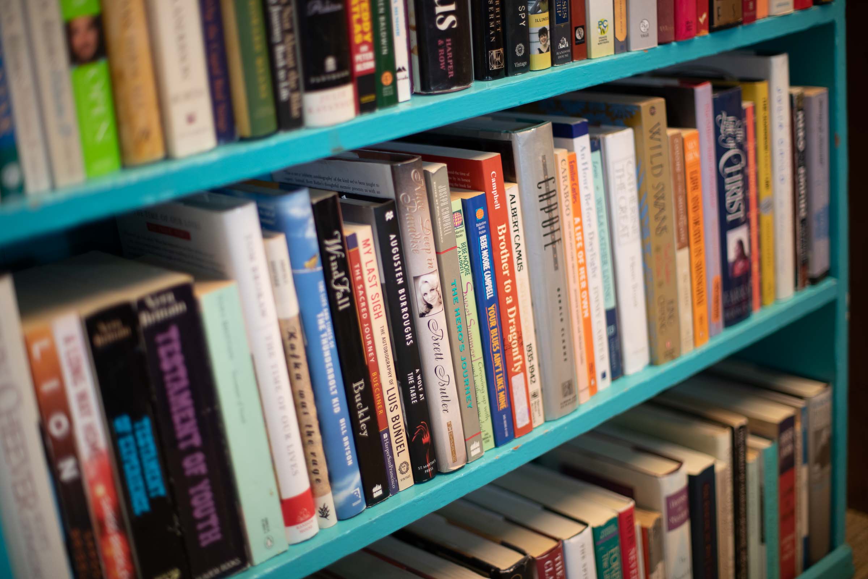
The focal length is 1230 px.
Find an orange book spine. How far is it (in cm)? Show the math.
Pixel: (582, 270)
Opposite edges: (570, 152), (593, 395)
Size in pixels = √((593 − 570)² + (395 − 152)²) = 244 px
Physical size ≈ 20.9 cm
Depth = focal length × physical size / size in pixels = 1230 × 20.9 / 244 = 105.4 cm
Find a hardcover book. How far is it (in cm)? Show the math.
Pixel: (260, 316)
Opposite edges: (185, 199), (315, 532)
Size in pixels = √((315 − 185)² + (532 − 199)²) = 357 px
Physical size ≈ 25.5 cm
Depth = focal length × physical size / size in pixels = 1230 × 25.5 / 357 = 87.9 cm
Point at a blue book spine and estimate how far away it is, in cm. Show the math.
Pixel: (318, 342)
Opposite edges: (286, 191), (354, 514)
Size in pixels = √((354 − 286)² + (514 − 191)²) = 330 px
Physical size ≈ 24.2 cm
Depth = focal length × physical size / size in pixels = 1230 × 24.2 / 330 = 90.2 cm
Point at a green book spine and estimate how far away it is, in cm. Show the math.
Pixel: (243, 420)
Opposite edges: (215, 282), (269, 558)
Size in pixels = √((269 − 215)² + (558 − 282)²) = 281 px
Physical size ≈ 19.8 cm
Depth = focal length × physical size / size in pixels = 1230 × 19.8 / 281 = 86.7 cm
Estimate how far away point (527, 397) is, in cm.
103.9
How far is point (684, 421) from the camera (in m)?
1.263
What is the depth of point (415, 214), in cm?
93.8
